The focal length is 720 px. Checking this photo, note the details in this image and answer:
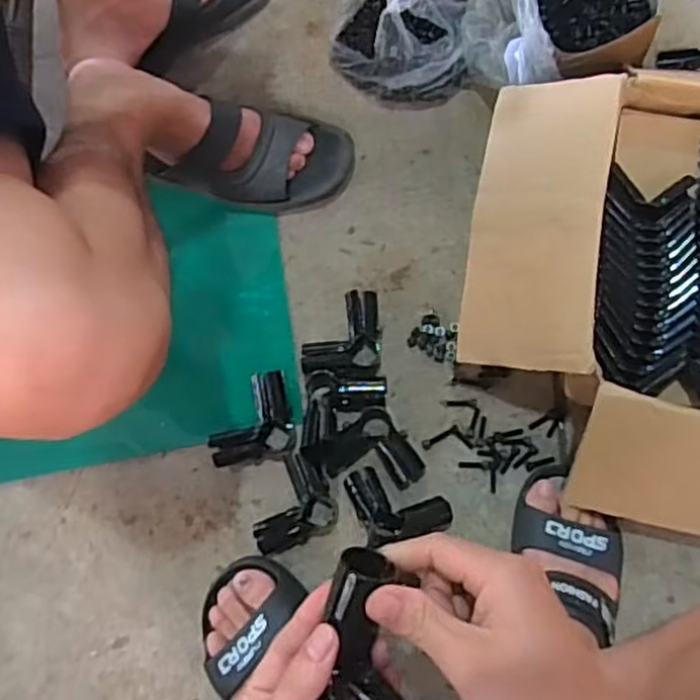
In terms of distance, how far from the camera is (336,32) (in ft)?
2.718

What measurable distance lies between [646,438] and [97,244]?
0.467m

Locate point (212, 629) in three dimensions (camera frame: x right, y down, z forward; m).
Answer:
(-0.123, 0.256, 0.723)

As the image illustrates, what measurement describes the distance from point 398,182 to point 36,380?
0.495 m

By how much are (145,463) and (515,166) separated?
48.1 centimetres

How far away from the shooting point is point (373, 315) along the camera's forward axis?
0.771 meters

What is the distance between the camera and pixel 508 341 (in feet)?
2.218

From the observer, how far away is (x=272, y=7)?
857 mm

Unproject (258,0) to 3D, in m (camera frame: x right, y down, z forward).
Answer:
(-0.111, -0.423, 0.856)

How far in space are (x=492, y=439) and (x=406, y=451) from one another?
0.091m

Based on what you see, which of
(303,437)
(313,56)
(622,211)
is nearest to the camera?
(622,211)

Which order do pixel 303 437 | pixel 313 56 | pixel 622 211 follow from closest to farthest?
1. pixel 622 211
2. pixel 303 437
3. pixel 313 56

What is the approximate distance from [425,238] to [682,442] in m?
0.341

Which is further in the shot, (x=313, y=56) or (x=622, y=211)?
(x=313, y=56)

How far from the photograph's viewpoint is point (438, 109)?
0.819m

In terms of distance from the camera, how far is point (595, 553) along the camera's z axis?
67.5 centimetres

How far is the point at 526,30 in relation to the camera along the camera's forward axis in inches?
27.99

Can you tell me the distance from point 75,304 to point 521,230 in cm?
41.3

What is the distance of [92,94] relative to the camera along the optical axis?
2.293 ft

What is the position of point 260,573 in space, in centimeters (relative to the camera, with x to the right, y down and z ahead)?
(-8.1, 20.8, 72.5)

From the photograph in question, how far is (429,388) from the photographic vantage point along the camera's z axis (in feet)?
2.515

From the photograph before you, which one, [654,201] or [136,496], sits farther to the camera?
[136,496]

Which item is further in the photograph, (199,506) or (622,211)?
(199,506)
